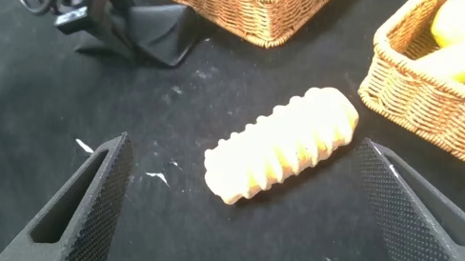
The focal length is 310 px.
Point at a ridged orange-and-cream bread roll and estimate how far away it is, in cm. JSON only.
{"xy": [293, 138], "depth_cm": 26.3}
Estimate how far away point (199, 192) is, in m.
0.29
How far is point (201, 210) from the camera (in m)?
0.28
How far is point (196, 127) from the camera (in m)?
0.33
